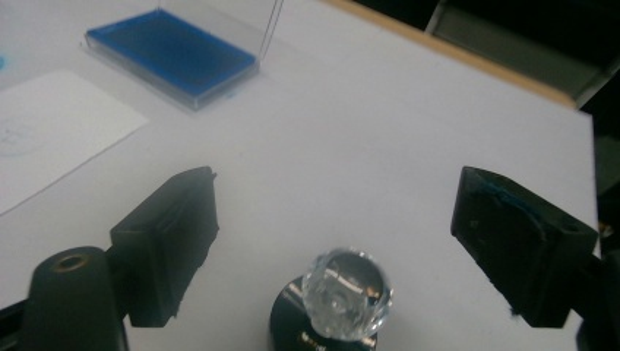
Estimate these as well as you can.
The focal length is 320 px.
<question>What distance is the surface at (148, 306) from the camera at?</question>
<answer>6.7 centimeters.</answer>
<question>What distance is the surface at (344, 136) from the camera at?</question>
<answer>28.2 centimeters.</answer>
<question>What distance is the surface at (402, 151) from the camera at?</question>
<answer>28.4 centimeters.</answer>
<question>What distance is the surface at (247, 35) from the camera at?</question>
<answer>36.6 centimeters.</answer>
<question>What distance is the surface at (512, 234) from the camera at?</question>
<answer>7.4 centimeters.</answer>
